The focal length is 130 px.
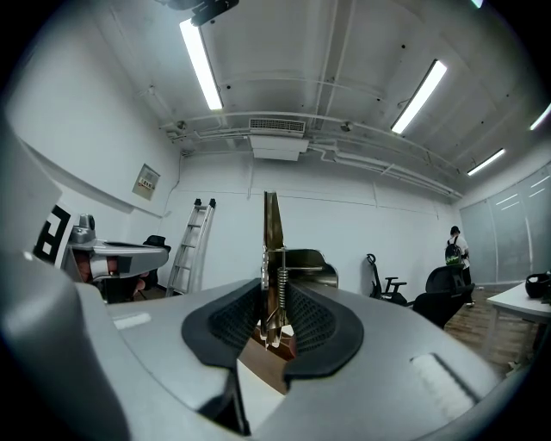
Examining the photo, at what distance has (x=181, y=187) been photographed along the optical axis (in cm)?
1141.2

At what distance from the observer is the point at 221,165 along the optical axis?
1208.4cm

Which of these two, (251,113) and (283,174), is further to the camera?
(283,174)

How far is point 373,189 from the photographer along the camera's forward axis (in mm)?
11054

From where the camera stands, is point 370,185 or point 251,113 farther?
point 370,185

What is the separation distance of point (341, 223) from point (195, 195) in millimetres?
13098

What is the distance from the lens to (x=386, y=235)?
961.1cm

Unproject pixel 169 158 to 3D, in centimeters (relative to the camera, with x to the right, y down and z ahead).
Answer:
(-1005.8, -555.6, 1012.9)

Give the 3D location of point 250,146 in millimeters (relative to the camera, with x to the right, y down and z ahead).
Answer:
(-2244, -6771, 11812)

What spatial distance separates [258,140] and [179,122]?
625.7 centimetres

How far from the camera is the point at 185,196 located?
11061mm

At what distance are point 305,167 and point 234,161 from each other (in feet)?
22.695

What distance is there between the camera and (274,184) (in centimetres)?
1130.3

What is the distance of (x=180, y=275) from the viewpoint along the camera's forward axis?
8.796 meters

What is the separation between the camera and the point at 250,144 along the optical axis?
37.379 ft

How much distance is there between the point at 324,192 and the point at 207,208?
9889 millimetres

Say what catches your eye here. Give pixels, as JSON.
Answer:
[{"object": "container", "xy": [263, 357]}]
